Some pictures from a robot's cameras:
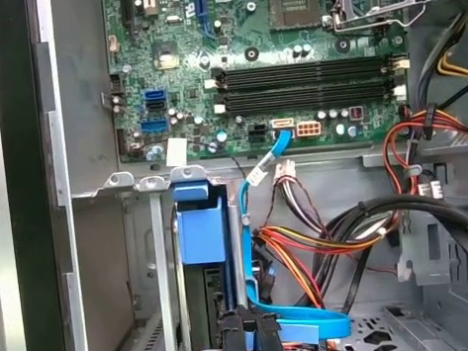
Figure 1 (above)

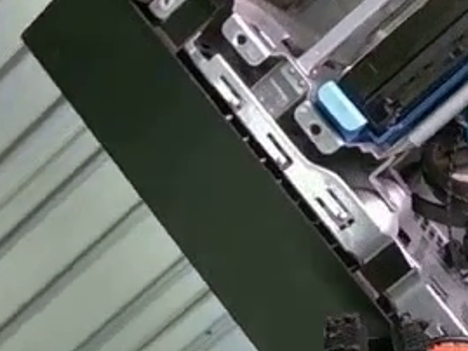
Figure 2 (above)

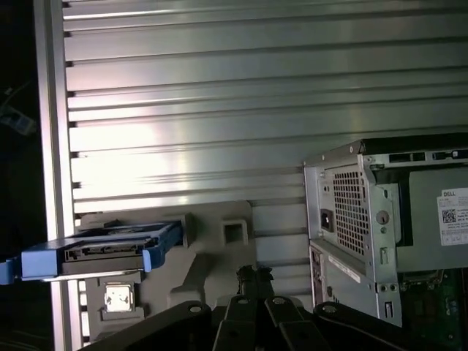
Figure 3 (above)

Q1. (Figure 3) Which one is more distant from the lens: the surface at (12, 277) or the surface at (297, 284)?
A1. the surface at (297, 284)

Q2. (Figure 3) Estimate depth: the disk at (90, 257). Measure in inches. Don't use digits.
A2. nine inches

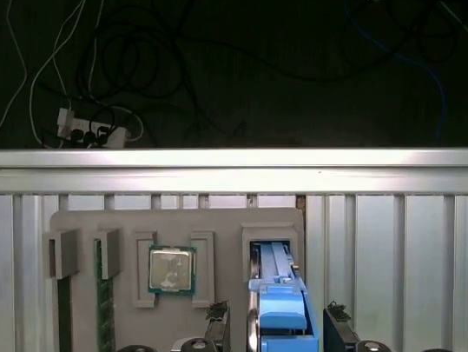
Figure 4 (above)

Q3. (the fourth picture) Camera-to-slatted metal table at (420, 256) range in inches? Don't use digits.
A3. eleven inches

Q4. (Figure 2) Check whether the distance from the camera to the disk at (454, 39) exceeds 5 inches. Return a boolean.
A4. true

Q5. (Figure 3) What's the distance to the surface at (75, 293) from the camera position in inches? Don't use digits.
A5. fourteen inches

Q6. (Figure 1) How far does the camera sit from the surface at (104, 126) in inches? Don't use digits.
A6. twelve inches

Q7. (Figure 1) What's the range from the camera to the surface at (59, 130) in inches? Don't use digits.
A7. seven inches

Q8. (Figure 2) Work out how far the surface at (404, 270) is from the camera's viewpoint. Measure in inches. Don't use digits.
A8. seven inches

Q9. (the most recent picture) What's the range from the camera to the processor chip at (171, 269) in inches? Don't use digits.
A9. ten inches

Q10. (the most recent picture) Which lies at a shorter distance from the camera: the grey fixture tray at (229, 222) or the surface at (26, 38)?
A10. the grey fixture tray at (229, 222)

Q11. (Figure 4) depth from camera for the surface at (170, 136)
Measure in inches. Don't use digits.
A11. forty-four inches

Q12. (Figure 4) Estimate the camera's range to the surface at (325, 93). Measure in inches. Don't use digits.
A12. forty-three inches

